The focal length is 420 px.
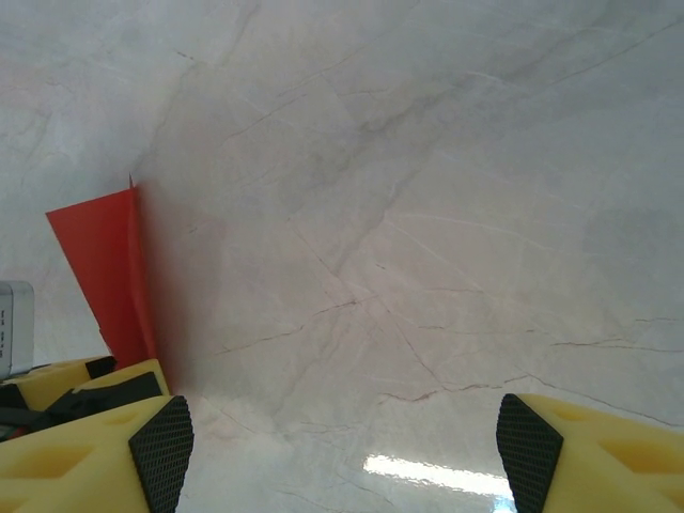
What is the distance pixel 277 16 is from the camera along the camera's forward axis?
225 millimetres

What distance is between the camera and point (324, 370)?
0.216m

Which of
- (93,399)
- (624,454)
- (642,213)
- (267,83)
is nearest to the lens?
(624,454)

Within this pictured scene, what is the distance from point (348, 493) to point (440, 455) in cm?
5.8

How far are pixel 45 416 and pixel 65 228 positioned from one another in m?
0.145

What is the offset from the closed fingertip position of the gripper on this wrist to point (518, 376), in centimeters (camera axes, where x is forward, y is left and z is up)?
(7.1, -7.0, -1.2)

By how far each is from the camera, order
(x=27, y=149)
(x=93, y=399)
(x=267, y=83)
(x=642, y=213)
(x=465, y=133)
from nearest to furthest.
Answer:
(x=642, y=213)
(x=465, y=133)
(x=93, y=399)
(x=267, y=83)
(x=27, y=149)

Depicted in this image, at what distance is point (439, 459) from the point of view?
183 mm

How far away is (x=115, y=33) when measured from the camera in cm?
31.1

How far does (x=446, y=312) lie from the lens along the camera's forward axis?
18.0 centimetres

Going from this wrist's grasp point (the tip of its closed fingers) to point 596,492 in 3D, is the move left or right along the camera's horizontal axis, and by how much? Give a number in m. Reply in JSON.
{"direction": "right", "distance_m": 0.035}

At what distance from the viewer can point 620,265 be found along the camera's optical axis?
14.5 cm

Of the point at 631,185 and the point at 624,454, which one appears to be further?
the point at 631,185

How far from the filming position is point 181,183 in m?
0.275

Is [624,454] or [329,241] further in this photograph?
[329,241]

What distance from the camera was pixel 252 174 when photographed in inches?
9.42

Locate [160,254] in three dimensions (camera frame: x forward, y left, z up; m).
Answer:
(0.290, 0.122, 0.002)

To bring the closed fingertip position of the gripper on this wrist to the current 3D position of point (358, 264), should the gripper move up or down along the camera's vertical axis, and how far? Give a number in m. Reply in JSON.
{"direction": "up", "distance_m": 0.032}

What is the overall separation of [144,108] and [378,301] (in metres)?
0.222

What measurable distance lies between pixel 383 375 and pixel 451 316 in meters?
0.045

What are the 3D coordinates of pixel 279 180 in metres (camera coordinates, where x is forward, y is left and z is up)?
(0.228, 0.031, 0.042)

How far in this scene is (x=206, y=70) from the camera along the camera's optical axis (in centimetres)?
25.8

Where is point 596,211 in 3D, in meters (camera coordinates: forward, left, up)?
(0.148, -0.092, 0.017)

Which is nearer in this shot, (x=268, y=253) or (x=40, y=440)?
(x=40, y=440)

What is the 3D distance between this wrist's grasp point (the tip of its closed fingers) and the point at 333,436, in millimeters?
134

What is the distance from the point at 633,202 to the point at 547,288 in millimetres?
40

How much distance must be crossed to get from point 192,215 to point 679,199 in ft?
0.802
